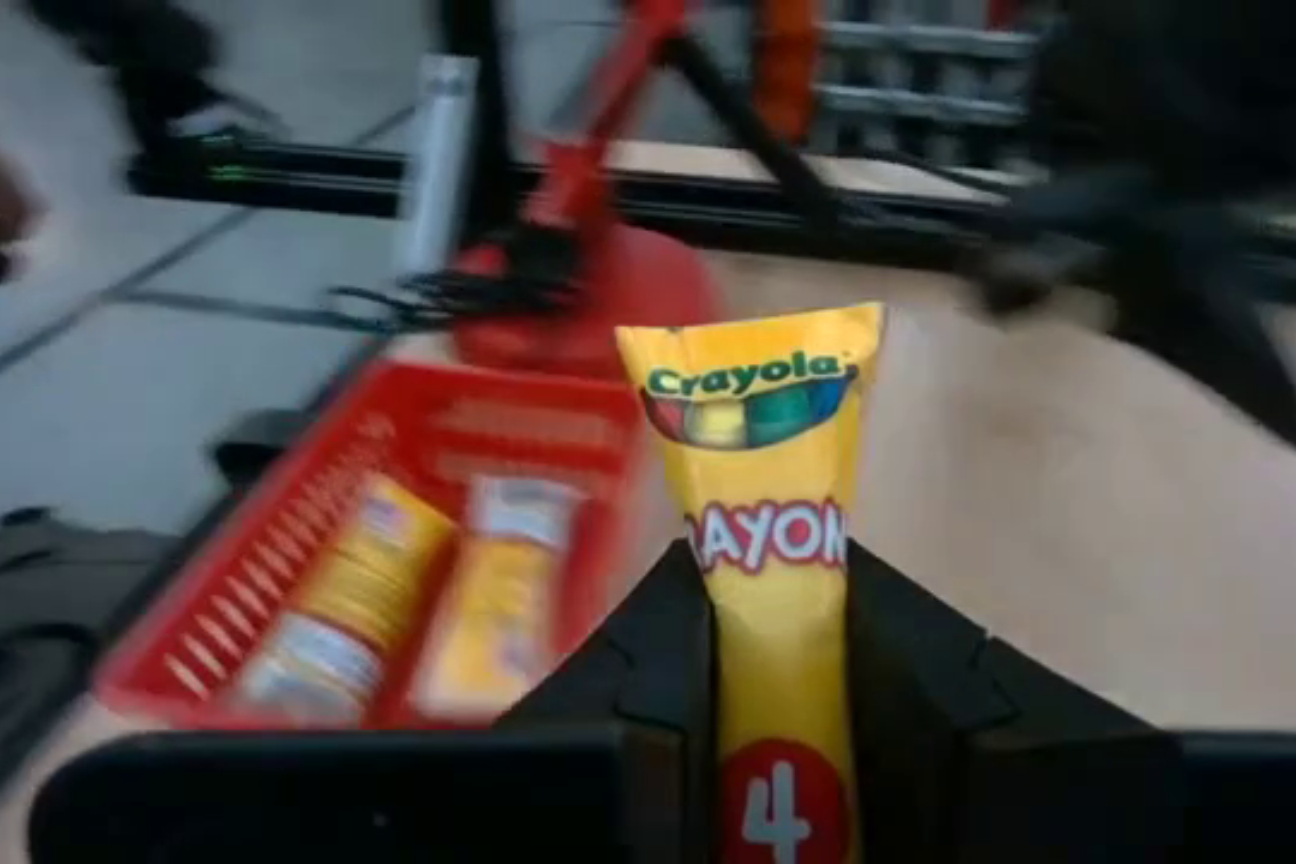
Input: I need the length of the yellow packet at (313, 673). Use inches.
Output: About 3.3 in.
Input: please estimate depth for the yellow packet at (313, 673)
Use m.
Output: Roughly 0.223 m.
